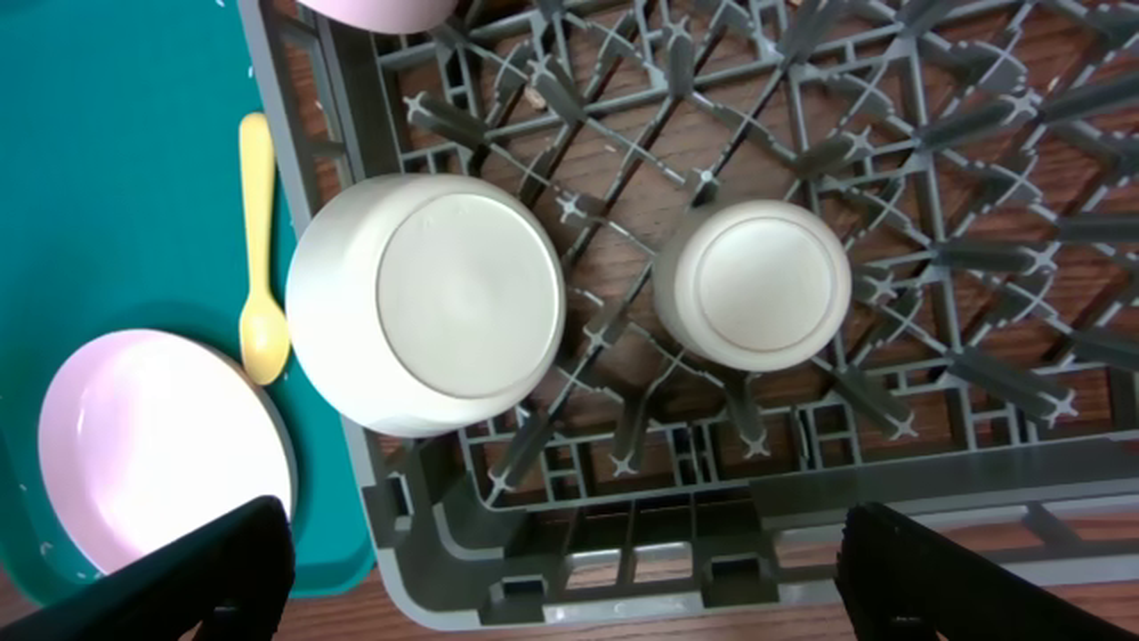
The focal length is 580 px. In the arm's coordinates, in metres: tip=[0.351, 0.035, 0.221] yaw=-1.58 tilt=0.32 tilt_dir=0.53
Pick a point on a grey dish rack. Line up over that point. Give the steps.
Grey dish rack: at (614, 506)
Spot straight below the gripper: (636, 321)
Offset right in the picture ≈ -0.008 m
Offset up in the picture ≈ -0.101 m
Picture right, in the arm's axes = (cos(yaw), sin(yaw)) = (cos(-1.58), sin(-1.58)) = (-0.009, -1.000)
Picture up, in the arm's axes = (-sin(yaw), cos(yaw)) = (1.000, -0.009)
Move = offset right × picture right + offset up × picture up = -0.008 × (-0.009, -1.000) + (-0.101) × (1.000, -0.009) = (-0.101, 0.009) m
Target = tip + move = (0.351, 0.035) + (-0.101, 0.009) = (0.250, 0.044) m
Length of the move = √((-0.101)² + 0.009²) = 0.101 m
Lined up already (within 0.02 m)? 0.101 ≥ 0.02, so no
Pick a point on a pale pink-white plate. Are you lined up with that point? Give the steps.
Pale pink-white plate: at (164, 438)
Spot straight below the gripper: (636, 321)
Offset right in the picture ≈ -0.307 m
Offset up in the picture ≈ -0.089 m
Picture right, in the arm's axes = (cos(yaw), sin(yaw)) = (cos(-1.58), sin(-1.58)) = (-0.009, -1.000)
Picture up, in the arm's axes = (-sin(yaw), cos(yaw)) = (1.000, -0.009)
Move = offset right × picture right + offset up × picture up = -0.307 × (-0.009, -1.000) + (-0.089) × (1.000, -0.009) = (-0.086, 0.308) m
Target = tip + move = (0.351, 0.035) + (-0.086, 0.308) = (0.265, 0.343) m
Length of the move = √((-0.086)² + 0.308²) = 0.320 m
Lined up (within 0.02 m)? 0.320 ≥ 0.02, so no
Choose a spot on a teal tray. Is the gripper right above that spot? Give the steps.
Teal tray: at (129, 100)
Spot straight below the gripper: (636, 321)
Offset right in the picture ≈ -0.315 m
Offset up in the picture ≈ 0.126 m
Picture right, in the arm's axes = (cos(yaw), sin(yaw)) = (cos(-1.58), sin(-1.58)) = (-0.009, -1.000)
Picture up, in the arm's axes = (-sin(yaw), cos(yaw)) = (1.000, -0.009)
Move = offset right × picture right + offset up × picture up = -0.315 × (-0.009, -1.000) + 0.126 × (1.000, -0.009) = (0.129, 0.314) m
Target = tip + move = (0.351, 0.035) + (0.129, 0.314) = (0.480, 0.349) m
Length of the move = √(0.129² + 0.314²) = 0.339 m
Lined up (within 0.02 m)? 0.339 ≥ 0.02, so no
